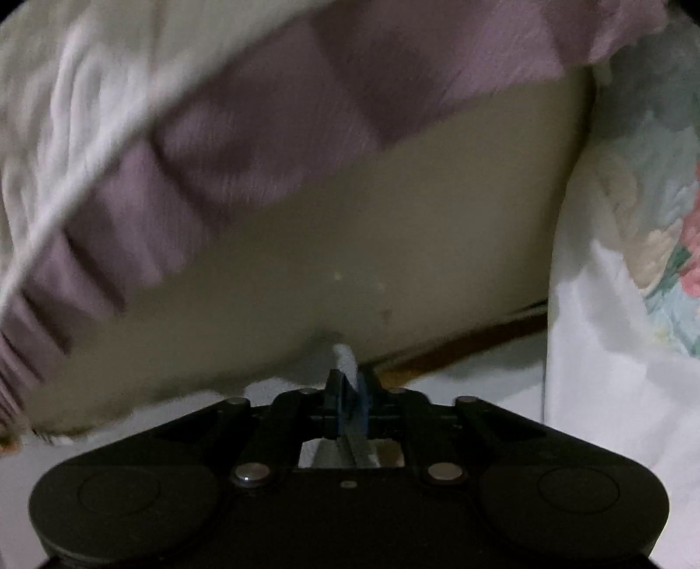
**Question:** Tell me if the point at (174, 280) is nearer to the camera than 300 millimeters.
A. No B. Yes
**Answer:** B.

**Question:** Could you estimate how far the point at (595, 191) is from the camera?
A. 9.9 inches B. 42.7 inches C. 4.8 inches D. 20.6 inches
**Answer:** C.

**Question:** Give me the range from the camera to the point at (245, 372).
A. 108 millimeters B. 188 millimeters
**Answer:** B.

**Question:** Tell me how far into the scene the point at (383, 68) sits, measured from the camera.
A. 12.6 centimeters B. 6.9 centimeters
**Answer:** B.

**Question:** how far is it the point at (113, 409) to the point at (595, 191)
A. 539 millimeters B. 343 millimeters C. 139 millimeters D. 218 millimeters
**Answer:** B.

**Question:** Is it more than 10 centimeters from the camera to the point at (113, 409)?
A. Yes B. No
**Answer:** A.

